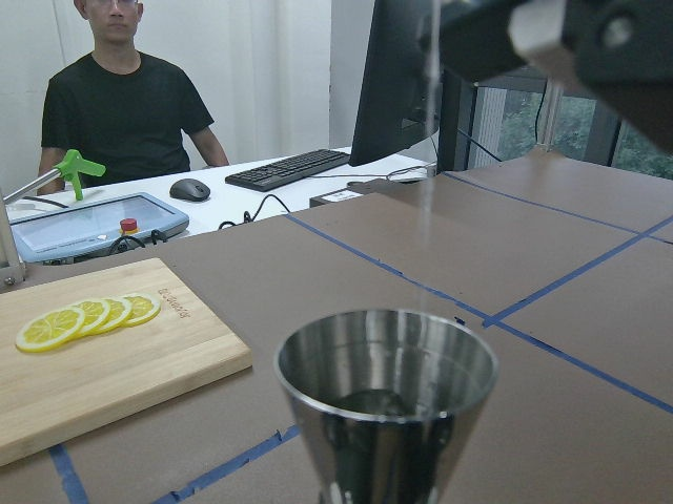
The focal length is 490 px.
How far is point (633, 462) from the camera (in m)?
0.347
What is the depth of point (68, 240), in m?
0.865
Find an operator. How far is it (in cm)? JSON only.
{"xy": [121, 100], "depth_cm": 160.2}
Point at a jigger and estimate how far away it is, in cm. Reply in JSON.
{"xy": [385, 404], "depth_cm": 14.6}
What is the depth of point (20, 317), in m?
0.467
